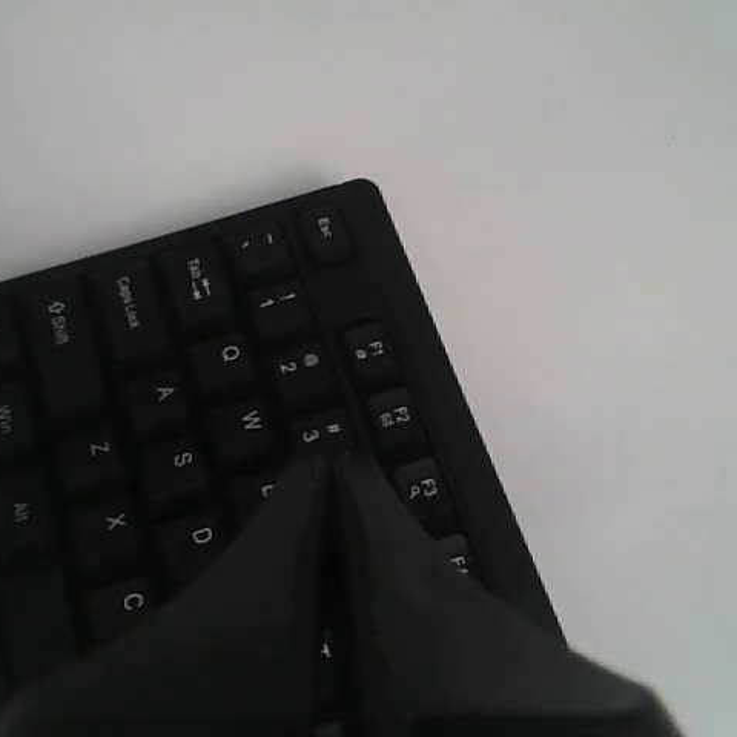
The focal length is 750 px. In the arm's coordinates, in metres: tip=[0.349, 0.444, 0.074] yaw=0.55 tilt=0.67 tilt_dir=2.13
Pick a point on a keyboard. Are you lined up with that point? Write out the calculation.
Keyboard: at (135, 399)
Going straight down, the gripper lands at: (321, 564)
Gap right in the picture: about -0.048 m
Gap up in the picture: about 0.040 m
Picture right, in the arm's axes = (cos(yaw), sin(yaw)) = (cos(0.55), sin(0.55)) = (0.853, 0.523)
Picture up, in the arm's axes = (-sin(yaw), cos(yaw)) = (-0.523, 0.853)
Move = gap right * picture right + gap up * picture up = -0.048 * (0.853, 0.523) + 0.040 * (-0.523, 0.853) = (-0.062, 0.009) m
New position = tip + move = (0.349, 0.444) + (-0.062, 0.009) = (0.287, 0.453) m
Length of the move = sqrt((-0.062)^2 + 0.009^2) = 0.063 m
Lined up (within 0.02 m)? 0.063 >= 0.02, so no
